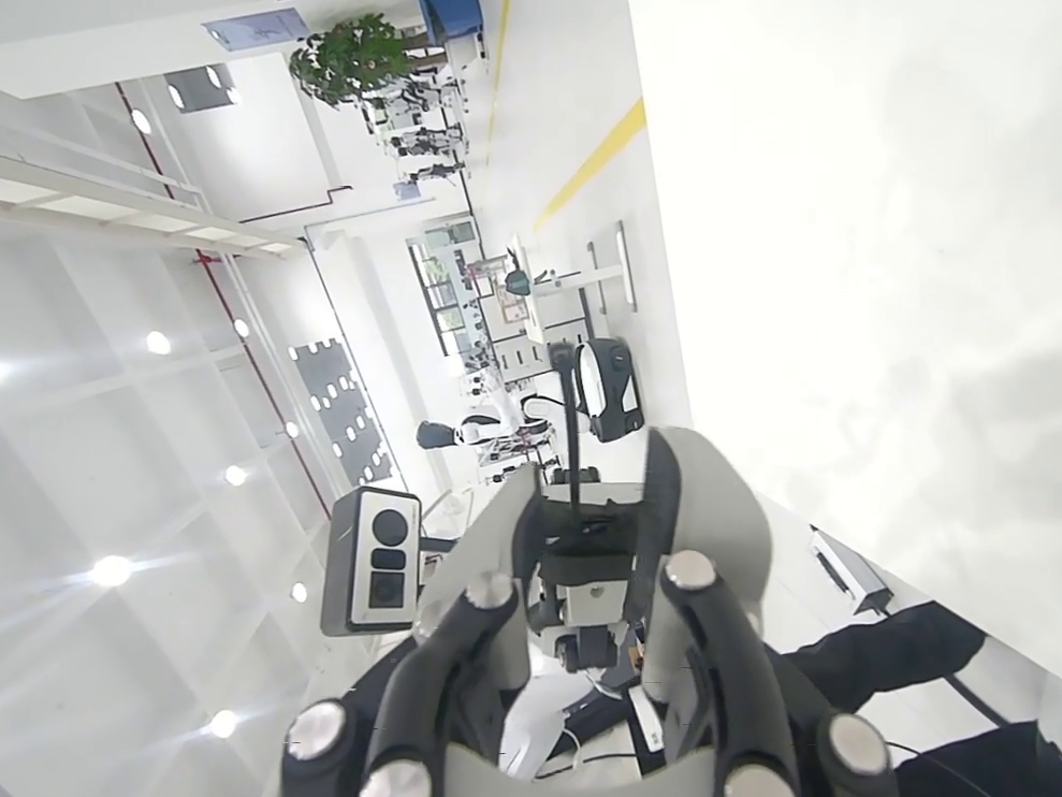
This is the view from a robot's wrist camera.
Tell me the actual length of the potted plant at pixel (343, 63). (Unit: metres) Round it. ~1.05 metres
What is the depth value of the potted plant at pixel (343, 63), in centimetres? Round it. ~424 centimetres
